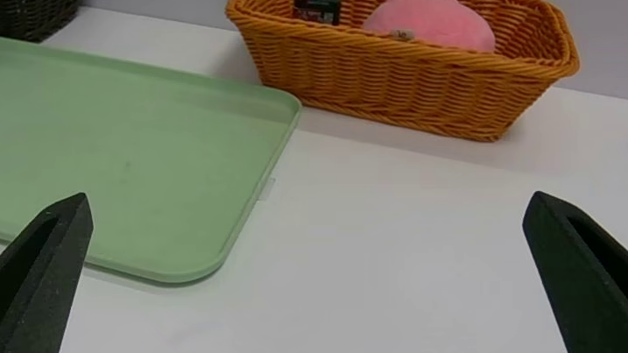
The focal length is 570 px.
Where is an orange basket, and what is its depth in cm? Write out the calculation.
Position in the image: (413, 84)
Opposite edges: (238, 28), (563, 77)
Size in the image = sqrt((563 - 238)^2 + (77 - 28)^2) = 329 px
Real size ≈ 25.6 cm
Depth = focal length * real size / size in the image = 570 * 25.6 / 329 = 44.4 cm
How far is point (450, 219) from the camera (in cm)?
41.5
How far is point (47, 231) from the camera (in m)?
0.111
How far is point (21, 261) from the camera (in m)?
0.102
